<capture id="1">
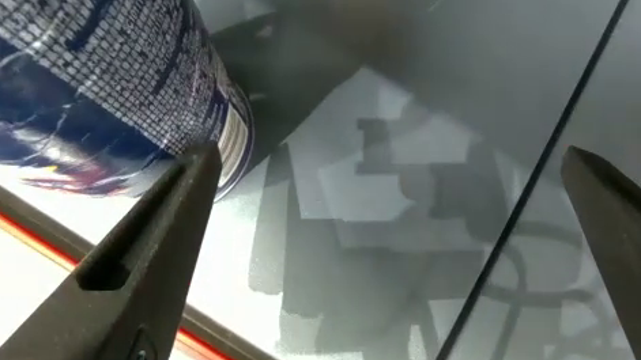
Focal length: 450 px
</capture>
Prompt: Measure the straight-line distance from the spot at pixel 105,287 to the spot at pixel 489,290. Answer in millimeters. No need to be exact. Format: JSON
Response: {"result_mm": 157}

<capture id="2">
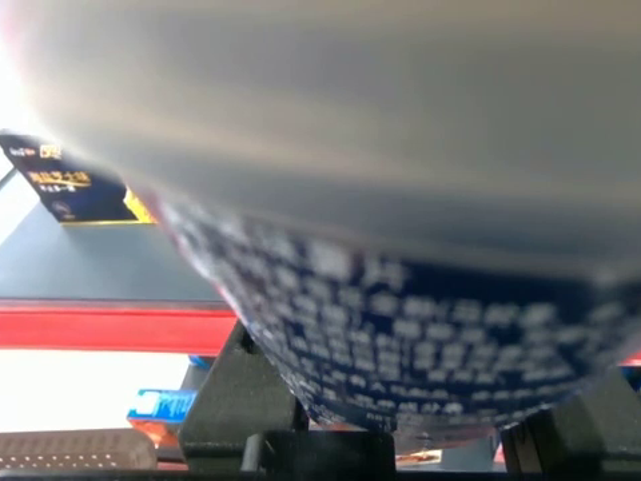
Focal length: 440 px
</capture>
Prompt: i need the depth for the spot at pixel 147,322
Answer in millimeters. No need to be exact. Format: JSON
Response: {"result_mm": 385}

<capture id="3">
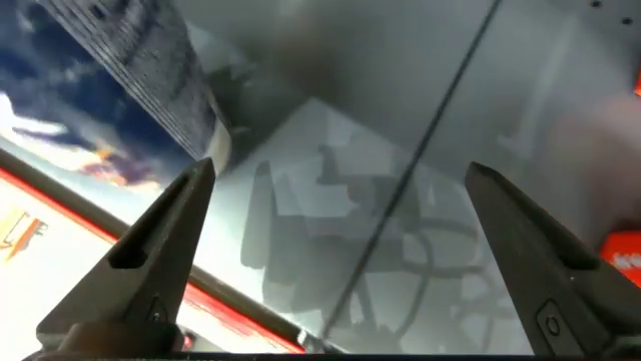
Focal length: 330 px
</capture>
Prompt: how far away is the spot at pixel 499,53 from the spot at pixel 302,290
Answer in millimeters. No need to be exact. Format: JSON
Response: {"result_mm": 220}

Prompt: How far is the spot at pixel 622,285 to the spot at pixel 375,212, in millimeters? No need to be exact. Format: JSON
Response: {"result_mm": 141}

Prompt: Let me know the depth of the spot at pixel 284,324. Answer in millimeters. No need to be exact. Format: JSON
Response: {"result_mm": 192}

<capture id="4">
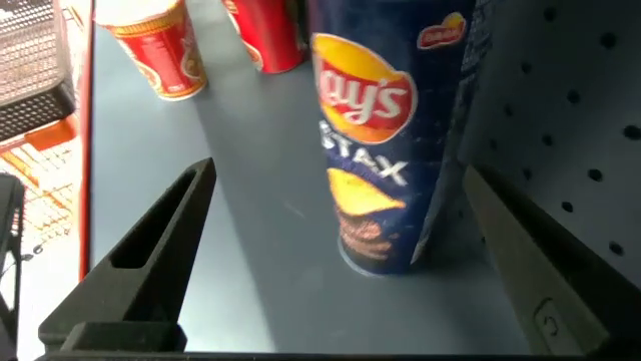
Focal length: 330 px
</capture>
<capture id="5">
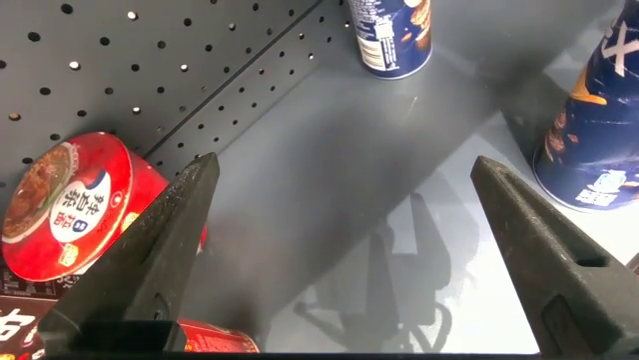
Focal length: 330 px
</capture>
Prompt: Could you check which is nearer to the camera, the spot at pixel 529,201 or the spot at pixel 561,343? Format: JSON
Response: {"result": "spot at pixel 561,343"}

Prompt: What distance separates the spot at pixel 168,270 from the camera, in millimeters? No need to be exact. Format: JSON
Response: {"result_mm": 85}

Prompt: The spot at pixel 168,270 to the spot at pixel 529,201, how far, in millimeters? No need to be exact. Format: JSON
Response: {"result_mm": 106}

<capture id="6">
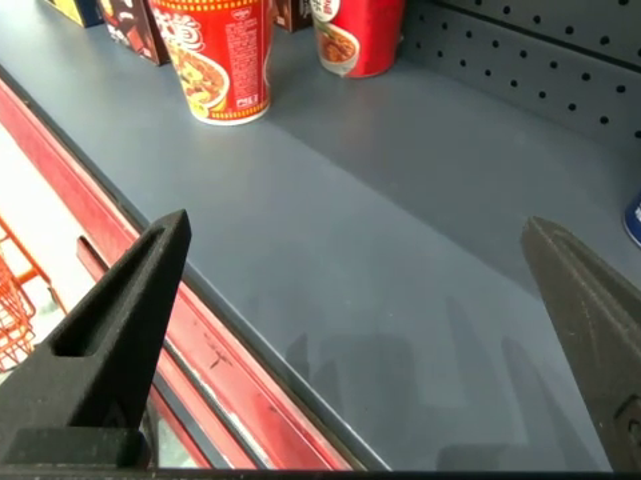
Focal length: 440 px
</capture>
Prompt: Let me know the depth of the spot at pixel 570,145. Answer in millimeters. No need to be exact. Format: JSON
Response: {"result_mm": 331}

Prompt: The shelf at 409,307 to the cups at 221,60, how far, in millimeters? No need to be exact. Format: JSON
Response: {"result_mm": 223}

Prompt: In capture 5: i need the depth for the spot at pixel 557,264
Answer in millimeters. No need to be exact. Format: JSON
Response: {"result_mm": 81}

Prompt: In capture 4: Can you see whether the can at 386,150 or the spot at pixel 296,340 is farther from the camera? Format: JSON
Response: {"result": "spot at pixel 296,340"}

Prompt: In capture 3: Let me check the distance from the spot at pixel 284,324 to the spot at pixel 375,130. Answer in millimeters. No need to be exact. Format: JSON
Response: {"result_mm": 136}

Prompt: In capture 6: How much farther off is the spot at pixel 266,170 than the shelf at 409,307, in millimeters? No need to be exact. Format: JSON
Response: {"result_mm": 76}

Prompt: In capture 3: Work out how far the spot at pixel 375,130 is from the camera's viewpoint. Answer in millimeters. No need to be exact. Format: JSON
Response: {"result_mm": 222}

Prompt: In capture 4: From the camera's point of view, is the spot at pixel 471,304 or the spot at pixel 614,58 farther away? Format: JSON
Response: {"result": "spot at pixel 471,304"}

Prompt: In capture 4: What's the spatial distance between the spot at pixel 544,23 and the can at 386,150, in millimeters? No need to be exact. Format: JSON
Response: {"result_mm": 75}

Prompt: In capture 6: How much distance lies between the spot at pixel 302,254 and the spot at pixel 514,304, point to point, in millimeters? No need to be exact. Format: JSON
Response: {"result_mm": 122}

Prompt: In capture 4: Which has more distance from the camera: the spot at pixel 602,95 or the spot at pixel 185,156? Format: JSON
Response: {"result": "spot at pixel 185,156"}

